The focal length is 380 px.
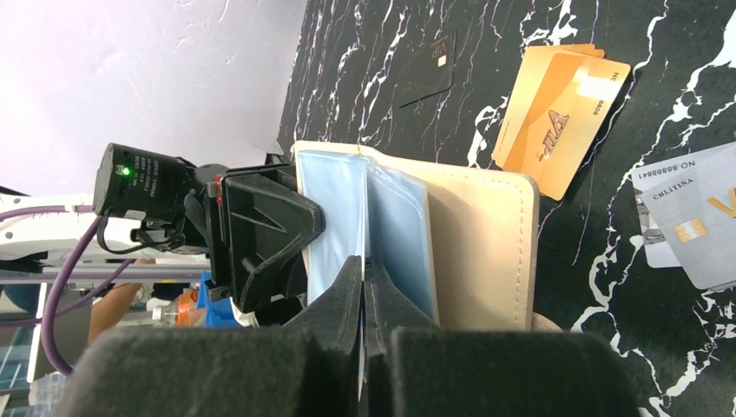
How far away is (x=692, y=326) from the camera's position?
0.180m

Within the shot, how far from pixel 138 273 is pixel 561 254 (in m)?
0.765

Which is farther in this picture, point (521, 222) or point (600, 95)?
point (600, 95)

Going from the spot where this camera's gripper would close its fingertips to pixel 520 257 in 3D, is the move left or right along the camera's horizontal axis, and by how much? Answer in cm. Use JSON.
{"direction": "right", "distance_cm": 4.3}

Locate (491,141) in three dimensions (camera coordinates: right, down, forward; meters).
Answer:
(0.098, -0.057, 0.298)

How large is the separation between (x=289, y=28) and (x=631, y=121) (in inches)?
27.14

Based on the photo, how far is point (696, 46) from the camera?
0.188 meters

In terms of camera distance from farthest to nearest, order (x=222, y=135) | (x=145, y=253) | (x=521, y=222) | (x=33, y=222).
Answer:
(x=222, y=135) → (x=145, y=253) → (x=33, y=222) → (x=521, y=222)

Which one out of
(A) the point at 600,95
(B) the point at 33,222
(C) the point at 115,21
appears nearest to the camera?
(A) the point at 600,95

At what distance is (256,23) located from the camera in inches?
28.17

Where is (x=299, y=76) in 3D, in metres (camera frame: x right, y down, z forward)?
(-0.133, -0.261, 0.724)

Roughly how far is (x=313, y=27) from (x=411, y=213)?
665 millimetres

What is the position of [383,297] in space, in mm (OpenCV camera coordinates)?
(4, 22, 97)

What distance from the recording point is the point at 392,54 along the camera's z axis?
0.438 m

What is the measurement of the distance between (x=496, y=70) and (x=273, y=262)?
0.227 meters

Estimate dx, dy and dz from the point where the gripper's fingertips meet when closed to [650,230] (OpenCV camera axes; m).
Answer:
(0.149, -0.009, 0.045)

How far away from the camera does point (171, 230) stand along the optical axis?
336mm

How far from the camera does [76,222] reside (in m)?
0.369

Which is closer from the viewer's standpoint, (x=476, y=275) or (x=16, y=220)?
(x=476, y=275)

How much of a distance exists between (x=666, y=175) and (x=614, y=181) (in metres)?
0.027

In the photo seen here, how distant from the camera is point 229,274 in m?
0.274

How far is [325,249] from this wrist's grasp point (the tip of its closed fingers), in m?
0.059

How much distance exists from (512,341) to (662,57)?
9.49 inches

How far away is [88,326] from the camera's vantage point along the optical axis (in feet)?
3.441

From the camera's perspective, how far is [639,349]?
0.649 ft

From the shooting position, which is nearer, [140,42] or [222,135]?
[140,42]

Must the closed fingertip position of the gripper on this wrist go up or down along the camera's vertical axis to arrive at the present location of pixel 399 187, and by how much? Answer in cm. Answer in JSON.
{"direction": "up", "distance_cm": 2.7}
